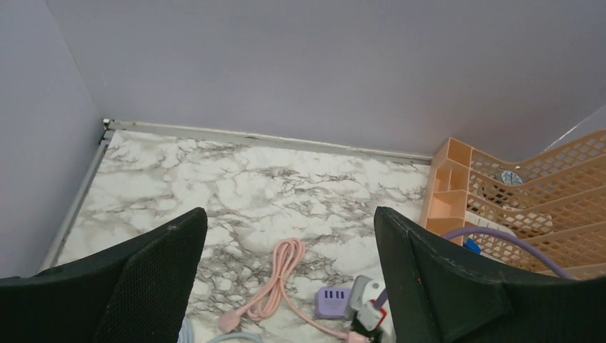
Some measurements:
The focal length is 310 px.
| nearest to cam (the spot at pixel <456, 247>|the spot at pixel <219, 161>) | The spot at pixel <456, 247>. |
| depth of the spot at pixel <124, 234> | 586 mm. |
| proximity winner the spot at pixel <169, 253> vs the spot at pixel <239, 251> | The spot at pixel <169, 253>. |
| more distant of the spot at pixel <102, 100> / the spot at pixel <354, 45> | The spot at pixel <102, 100>. |
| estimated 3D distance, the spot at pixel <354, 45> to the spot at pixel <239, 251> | 461 mm. |
